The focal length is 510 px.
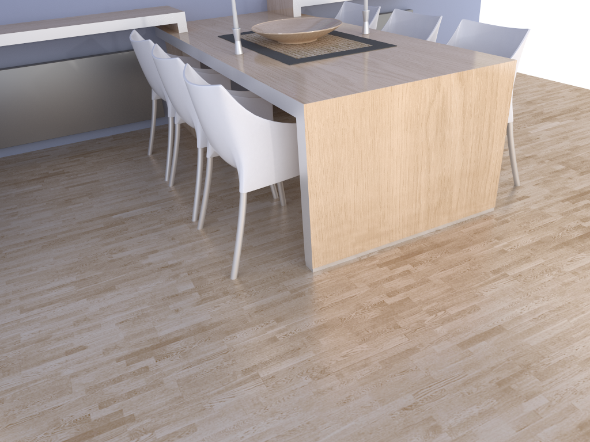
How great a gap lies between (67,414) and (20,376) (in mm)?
280

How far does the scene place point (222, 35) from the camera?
309cm

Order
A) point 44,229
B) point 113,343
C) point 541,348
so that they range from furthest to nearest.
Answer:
point 44,229 → point 113,343 → point 541,348

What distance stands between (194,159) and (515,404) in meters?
2.42

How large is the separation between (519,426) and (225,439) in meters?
0.83

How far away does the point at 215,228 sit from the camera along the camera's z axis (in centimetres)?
250

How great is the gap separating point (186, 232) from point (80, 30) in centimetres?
150

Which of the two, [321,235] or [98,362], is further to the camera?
[321,235]

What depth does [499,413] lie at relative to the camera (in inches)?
58.0

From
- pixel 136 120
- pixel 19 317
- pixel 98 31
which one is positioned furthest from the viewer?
pixel 136 120

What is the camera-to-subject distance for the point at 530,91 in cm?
411

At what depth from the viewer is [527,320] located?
1.80 m

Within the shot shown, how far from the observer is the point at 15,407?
5.25ft

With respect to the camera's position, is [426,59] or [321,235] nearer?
[321,235]

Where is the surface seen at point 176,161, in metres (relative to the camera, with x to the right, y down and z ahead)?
(-0.67, -0.34, 2.90)

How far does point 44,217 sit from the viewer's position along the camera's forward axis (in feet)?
8.94

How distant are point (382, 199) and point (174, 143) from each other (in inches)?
51.4

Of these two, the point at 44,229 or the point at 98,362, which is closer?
the point at 98,362

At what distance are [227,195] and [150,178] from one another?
579 millimetres

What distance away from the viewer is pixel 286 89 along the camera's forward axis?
6.42 feet

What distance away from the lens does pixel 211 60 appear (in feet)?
8.55

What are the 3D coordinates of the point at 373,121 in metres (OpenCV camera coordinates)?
(0.30, -0.38, 1.94)

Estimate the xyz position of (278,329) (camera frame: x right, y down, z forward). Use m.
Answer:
(-0.06, 0.39, 1.84)
